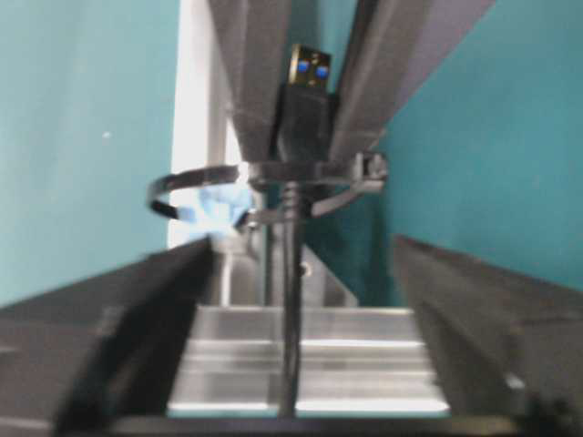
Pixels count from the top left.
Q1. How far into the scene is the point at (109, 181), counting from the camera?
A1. About 8.2 inches.

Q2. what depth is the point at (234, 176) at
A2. That's 5.0 inches.

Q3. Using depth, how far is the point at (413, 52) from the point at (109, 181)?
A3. That's roughly 4.9 inches.

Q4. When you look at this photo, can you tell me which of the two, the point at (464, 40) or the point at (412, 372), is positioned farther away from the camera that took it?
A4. My answer is the point at (464, 40).

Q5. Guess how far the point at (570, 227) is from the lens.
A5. I'd estimate 8.5 inches.

